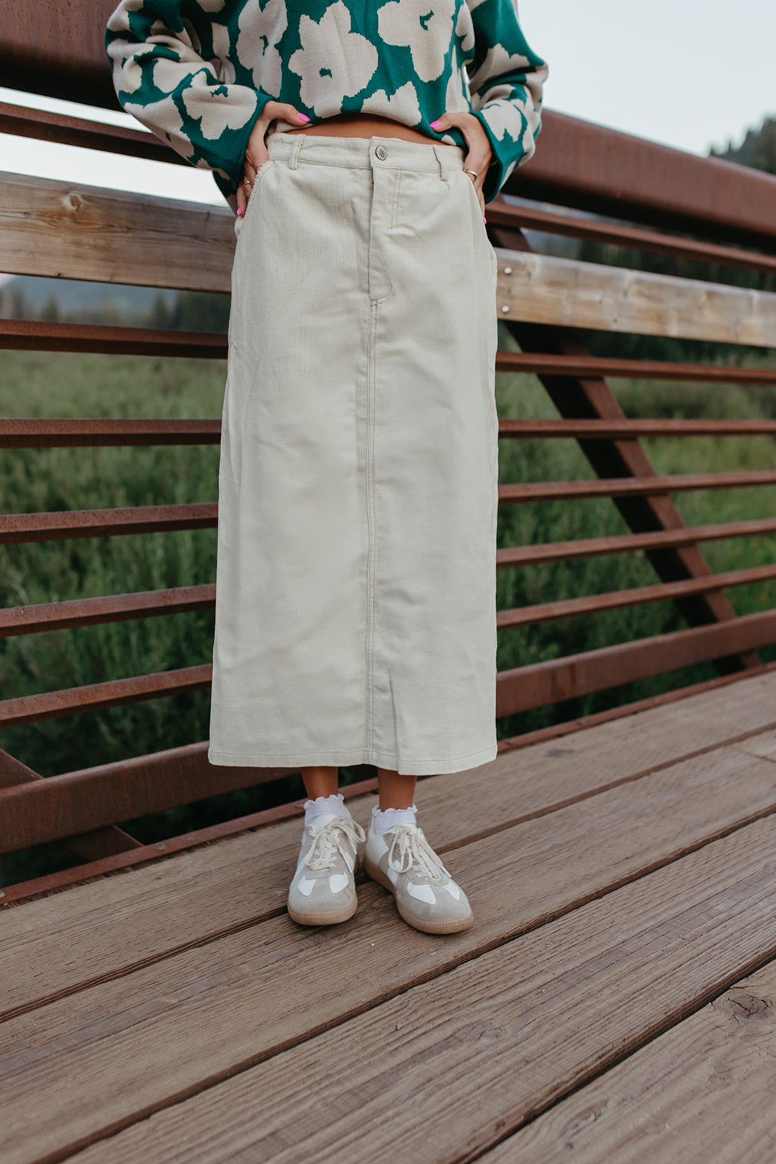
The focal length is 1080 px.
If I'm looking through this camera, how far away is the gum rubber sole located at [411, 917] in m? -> roughly 1.48 m
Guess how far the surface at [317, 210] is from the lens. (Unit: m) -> roughly 1.45 m
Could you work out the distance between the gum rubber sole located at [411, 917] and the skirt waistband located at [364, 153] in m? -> roughly 1.04 m
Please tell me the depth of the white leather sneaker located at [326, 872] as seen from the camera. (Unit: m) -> roughly 1.52 m
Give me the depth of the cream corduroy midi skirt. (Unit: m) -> roughly 1.50 m
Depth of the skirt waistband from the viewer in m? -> roughly 1.45 m
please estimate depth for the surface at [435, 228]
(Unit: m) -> roughly 1.47 m
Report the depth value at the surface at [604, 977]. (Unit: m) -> roughly 1.38 m
